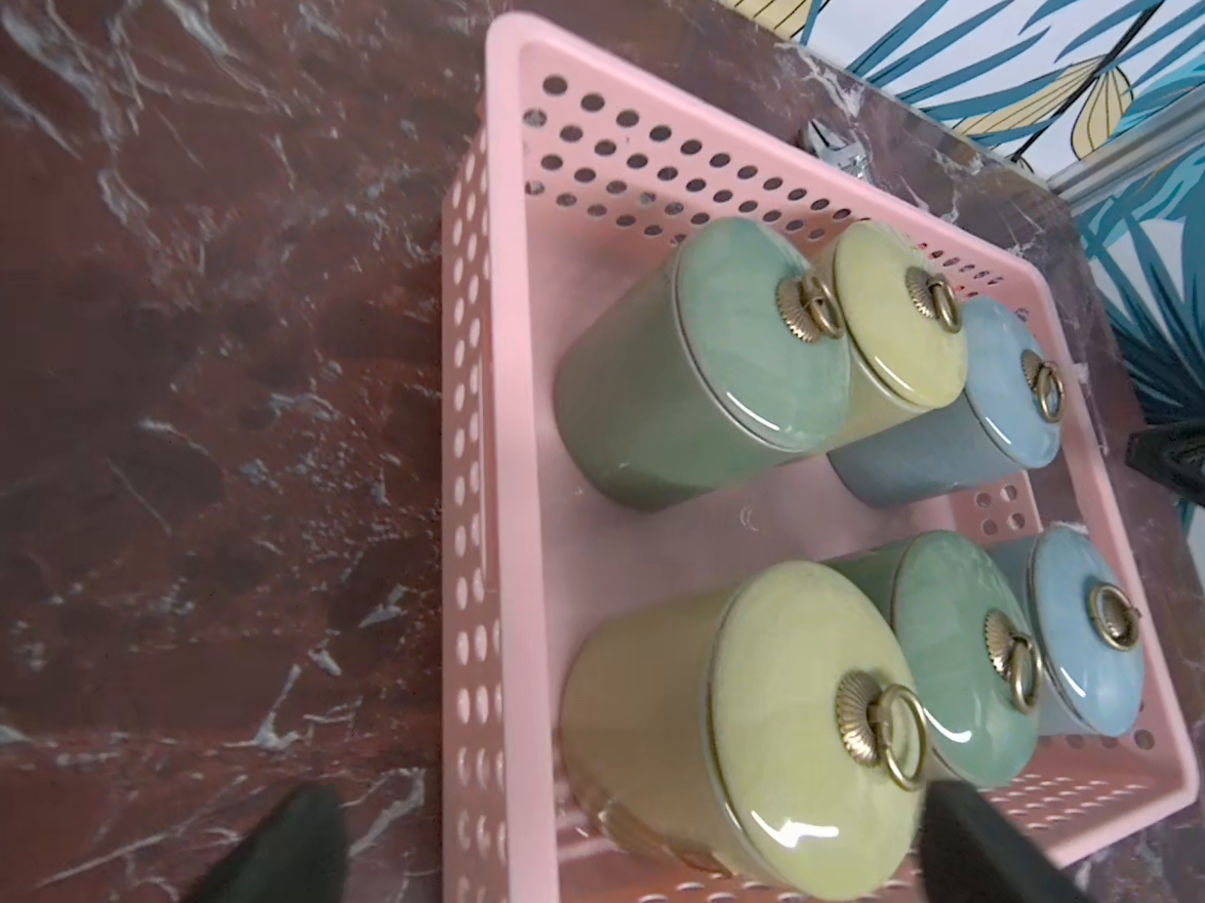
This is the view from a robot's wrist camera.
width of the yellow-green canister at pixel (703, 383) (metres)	0.07
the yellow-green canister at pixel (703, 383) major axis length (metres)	0.11
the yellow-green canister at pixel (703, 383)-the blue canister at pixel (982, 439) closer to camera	yellow-green canister
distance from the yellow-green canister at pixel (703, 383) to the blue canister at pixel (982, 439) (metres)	0.17
